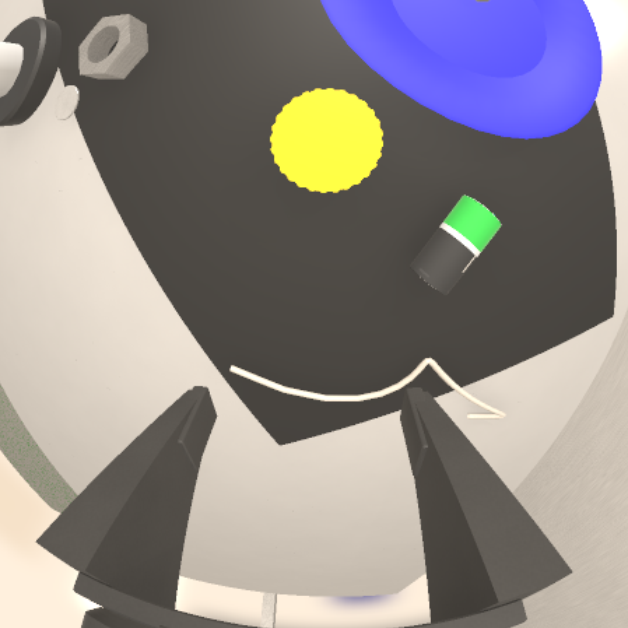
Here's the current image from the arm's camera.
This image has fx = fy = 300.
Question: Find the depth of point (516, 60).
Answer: 0.099 m

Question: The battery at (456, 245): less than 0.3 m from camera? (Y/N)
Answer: Y

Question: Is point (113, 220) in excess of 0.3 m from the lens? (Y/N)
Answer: N

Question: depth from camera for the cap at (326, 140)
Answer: 0.115 m

